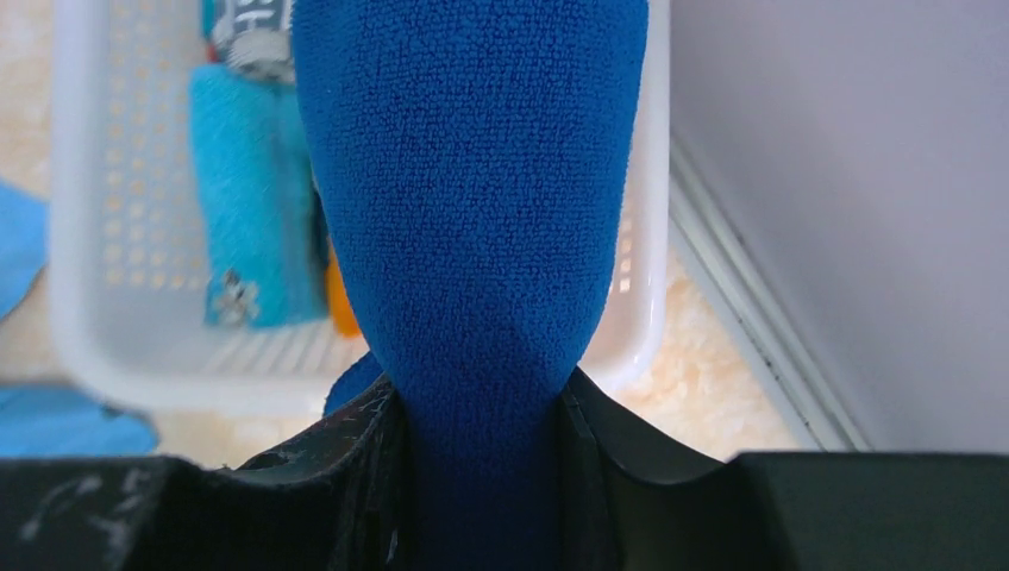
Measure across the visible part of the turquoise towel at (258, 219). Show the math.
True size ≈ 11.9 cm
Opposite edges: (248, 80), (267, 326)
Size in pixels = √((267 − 248)² + (326 − 80)²) = 247 px
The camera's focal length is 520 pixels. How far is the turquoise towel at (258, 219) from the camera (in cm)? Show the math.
Depth = focal length × true size ÷ size in pixels = 520 × 11.9 ÷ 247 = 25.1 cm
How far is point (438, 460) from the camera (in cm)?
9.8
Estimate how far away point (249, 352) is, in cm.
23.5
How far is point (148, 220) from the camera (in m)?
0.224
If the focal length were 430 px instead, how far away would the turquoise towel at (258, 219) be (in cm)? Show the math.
Depth = focal length × true size ÷ size in pixels = 430 × 11.9 ÷ 247 = 20.7 cm
